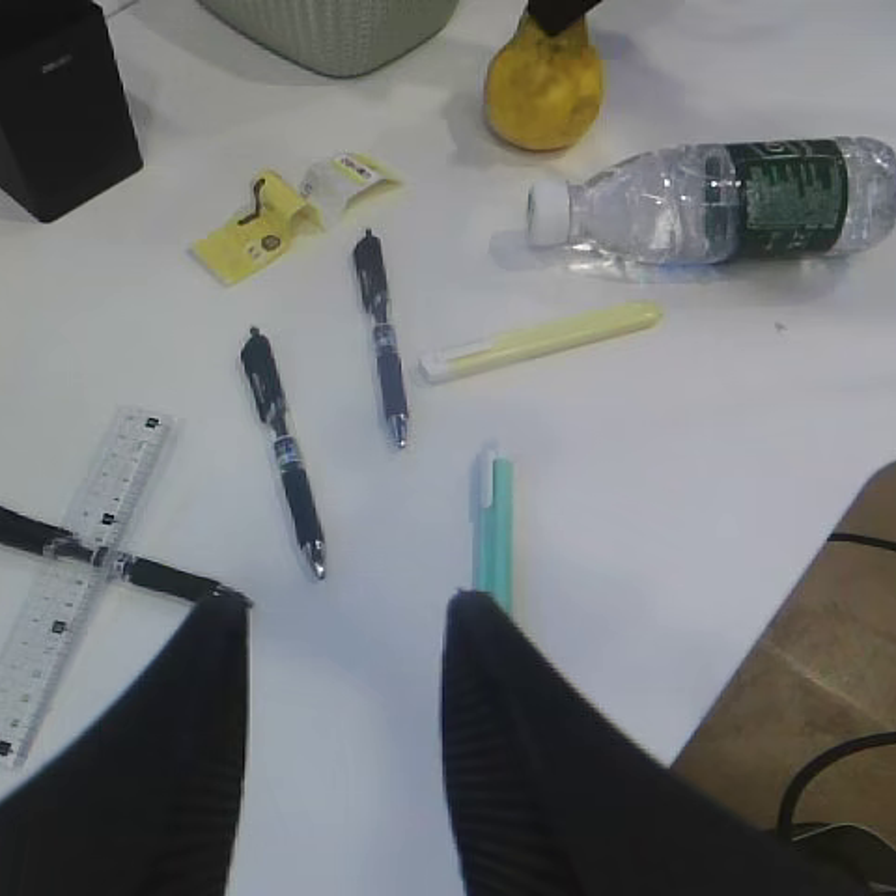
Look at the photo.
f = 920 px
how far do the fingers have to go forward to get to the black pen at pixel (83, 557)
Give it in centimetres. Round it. 25 cm.
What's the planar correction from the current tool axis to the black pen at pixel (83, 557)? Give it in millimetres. Left by 111 mm, then down by 128 mm.
